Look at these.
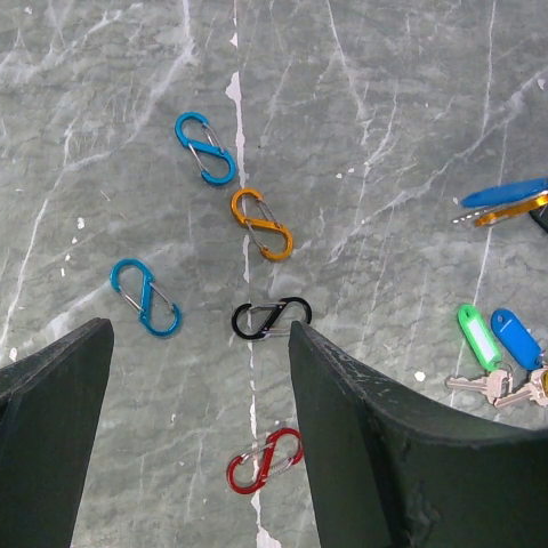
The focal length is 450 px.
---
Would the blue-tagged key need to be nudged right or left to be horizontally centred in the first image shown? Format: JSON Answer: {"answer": "left"}
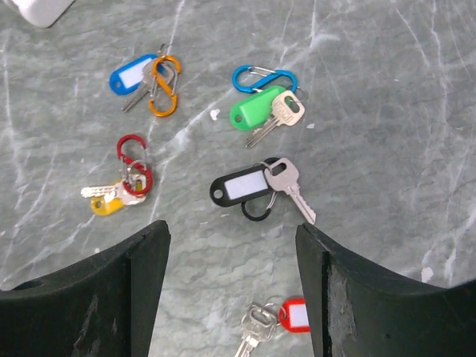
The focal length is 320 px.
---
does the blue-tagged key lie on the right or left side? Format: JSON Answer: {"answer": "left"}
